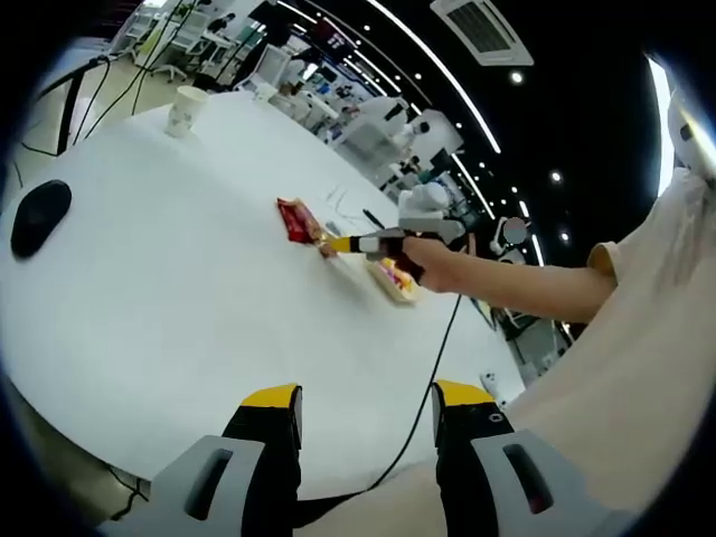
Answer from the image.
(1) The point at (254,376) and the point at (465,266): which of them is farther from the lens?
[A] the point at (465,266) [B] the point at (254,376)
Solution: [A]
(2) Does the point at (452,188) lie farther from the camera than the point at (431,163)?
[A] No [B] Yes
Solution: [B]
(3) Which sits in front relative to the camera, the point at (449,135) or the point at (420,462)?
[A] the point at (449,135) [B] the point at (420,462)
Solution: [B]
(4) depth of the point at (394,454)
[A] 9.9 inches [B] 5.6 inches [C] 17.6 inches
Solution: [A]
